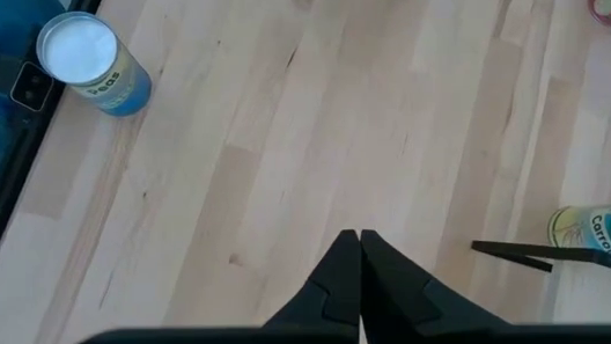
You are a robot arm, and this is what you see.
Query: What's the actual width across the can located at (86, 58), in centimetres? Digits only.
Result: 6.3
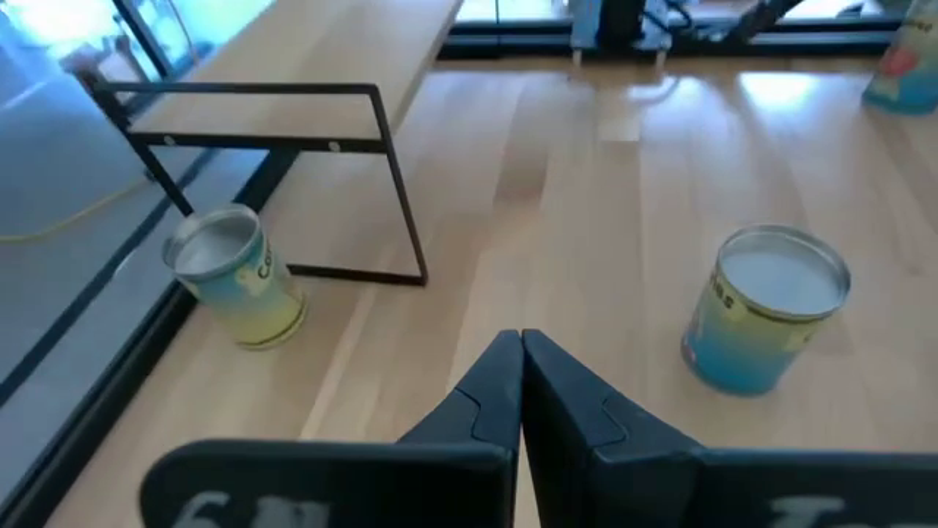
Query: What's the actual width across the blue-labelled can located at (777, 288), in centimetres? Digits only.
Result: 6.5
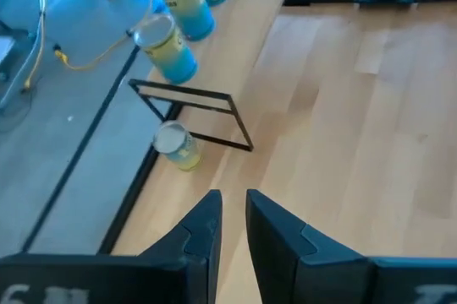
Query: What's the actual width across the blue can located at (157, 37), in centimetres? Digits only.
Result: 6.2
